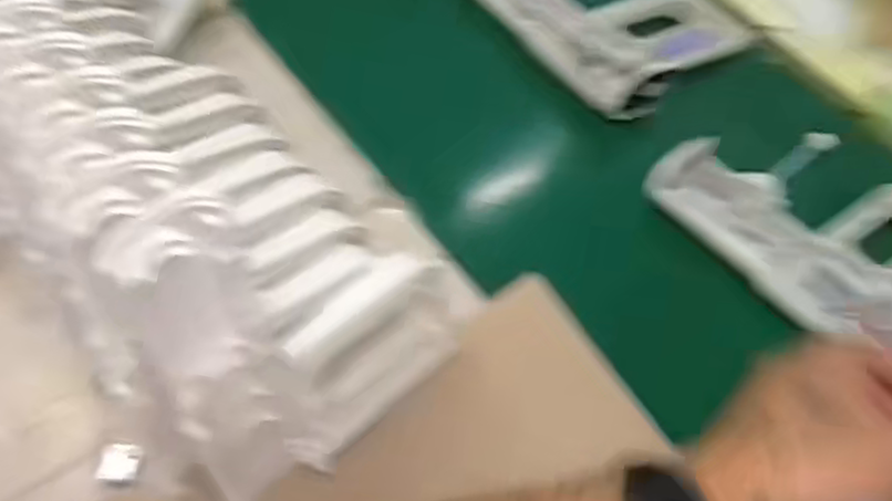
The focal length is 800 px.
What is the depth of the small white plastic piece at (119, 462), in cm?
48.2
